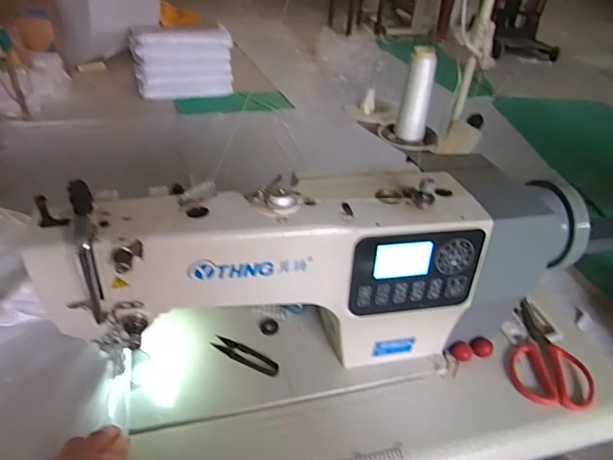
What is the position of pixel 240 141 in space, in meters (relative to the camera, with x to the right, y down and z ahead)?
(-0.382, -0.511, 2.622)

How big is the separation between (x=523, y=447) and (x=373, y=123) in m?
0.66

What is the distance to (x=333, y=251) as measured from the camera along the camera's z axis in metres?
0.46

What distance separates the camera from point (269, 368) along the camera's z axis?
568mm

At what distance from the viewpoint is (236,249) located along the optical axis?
433 mm

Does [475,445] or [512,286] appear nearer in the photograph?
[475,445]

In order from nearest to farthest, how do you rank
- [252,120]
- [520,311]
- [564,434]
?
[564,434], [520,311], [252,120]

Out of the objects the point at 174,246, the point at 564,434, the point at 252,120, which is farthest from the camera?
the point at 252,120

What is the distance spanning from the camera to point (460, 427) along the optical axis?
0.53 meters

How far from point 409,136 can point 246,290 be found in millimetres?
557

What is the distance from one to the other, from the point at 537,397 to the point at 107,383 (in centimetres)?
51.7

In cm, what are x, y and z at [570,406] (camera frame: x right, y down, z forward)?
(32.0, 21.4, 55.1)

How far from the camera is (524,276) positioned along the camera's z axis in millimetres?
570

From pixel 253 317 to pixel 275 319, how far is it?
0.03 m

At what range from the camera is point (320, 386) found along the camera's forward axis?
559 mm

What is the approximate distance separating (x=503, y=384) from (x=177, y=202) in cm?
45.4

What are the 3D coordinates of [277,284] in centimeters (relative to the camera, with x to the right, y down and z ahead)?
(-3.0, 5.7, 46.9)

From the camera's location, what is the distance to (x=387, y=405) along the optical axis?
548 millimetres

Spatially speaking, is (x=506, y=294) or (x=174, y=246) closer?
(x=174, y=246)

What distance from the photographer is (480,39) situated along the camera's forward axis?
71.5 cm

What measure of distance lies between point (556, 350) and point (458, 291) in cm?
21.6

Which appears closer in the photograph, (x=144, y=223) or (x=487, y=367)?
(x=144, y=223)

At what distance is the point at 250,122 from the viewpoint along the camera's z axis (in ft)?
8.93
